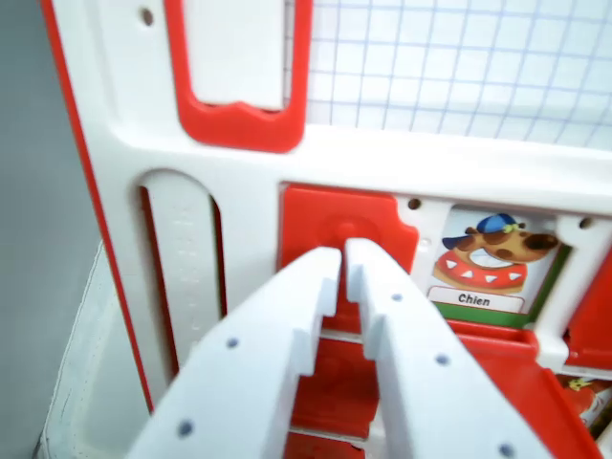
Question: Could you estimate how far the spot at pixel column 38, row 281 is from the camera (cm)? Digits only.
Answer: 13.9

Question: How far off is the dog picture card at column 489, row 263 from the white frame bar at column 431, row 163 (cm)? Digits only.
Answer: 3.0

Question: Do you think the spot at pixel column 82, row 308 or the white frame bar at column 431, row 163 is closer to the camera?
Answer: white frame bar at column 431, row 163

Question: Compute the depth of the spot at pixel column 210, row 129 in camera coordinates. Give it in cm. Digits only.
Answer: 6.3

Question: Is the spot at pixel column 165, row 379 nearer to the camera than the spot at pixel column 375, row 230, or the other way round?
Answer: spot at pixel column 375, row 230

